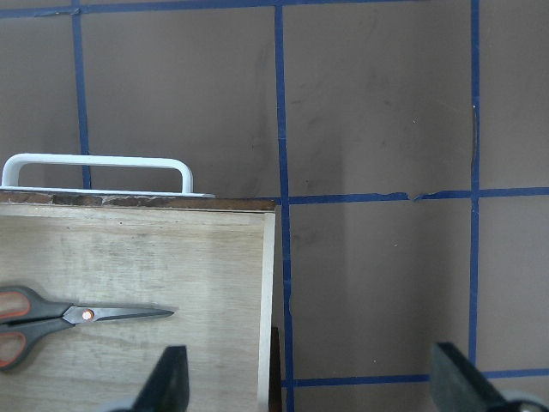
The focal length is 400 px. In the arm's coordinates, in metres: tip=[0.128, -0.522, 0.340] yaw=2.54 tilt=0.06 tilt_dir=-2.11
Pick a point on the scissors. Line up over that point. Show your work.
Scissors: at (29, 317)
Where the gripper would land: (288, 242)
Error right in the image ≈ -0.242 m
Error up in the image ≈ -0.047 m
Image right, in the arm's axes = (cos(yaw), sin(yaw)) = (cos(2.54), sin(2.54)) = (-0.824, 0.566)
Image up, in the arm's axes = (-sin(yaw), cos(yaw)) = (-0.566, -0.824)
Move = error right × image right + error up × image up = -0.242 × (-0.824, 0.566) + (-0.047) × (-0.566, -0.824) = (0.226, -0.098) m
New position = tip + move = (0.128, -0.522) + (0.226, -0.098) = (0.354, -0.620) m
Distance to move = √(0.226² + (-0.098)²) = 0.246 m
Lined up before the move (within 0.02 m)? 0.246 ≥ 0.02, so no
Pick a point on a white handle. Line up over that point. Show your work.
White handle: at (15, 162)
Where the gripper would land: (288, 242)
Error right in the image ≈ -0.241 m
Error up in the image ≈ 0.094 m
Image right, in the arm's axes = (cos(yaw), sin(yaw)) = (cos(2.54), sin(2.54)) = (-0.824, 0.566)
Image up, in the arm's axes = (-sin(yaw), cos(yaw)) = (-0.566, -0.824)
Move = error right × image right + error up × image up = -0.241 × (-0.824, 0.566) + 0.094 × (-0.566, -0.824) = (0.145, -0.214) m
New position = tip + move = (0.128, -0.522) + (0.145, -0.214) = (0.273, -0.736) m
Distance to move = √(0.145² + (-0.214)²) = 0.258 m
Lined up before the move (within 0.02 m)? 0.258 ≥ 0.02, so no
